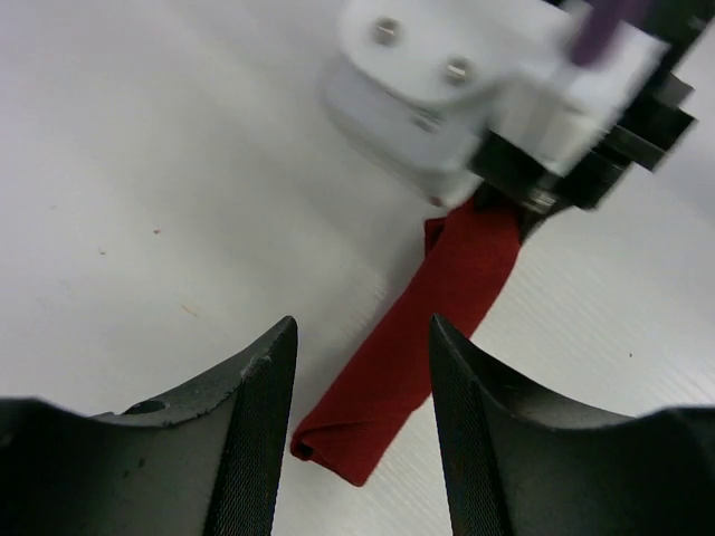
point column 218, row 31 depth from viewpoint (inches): 10.3
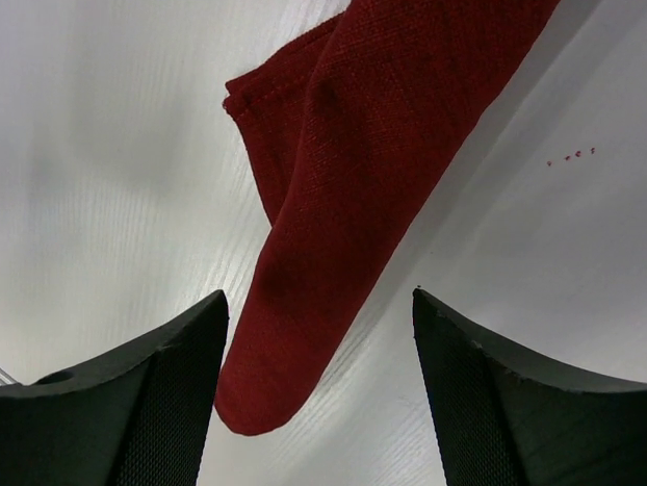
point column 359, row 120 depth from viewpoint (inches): 4.6
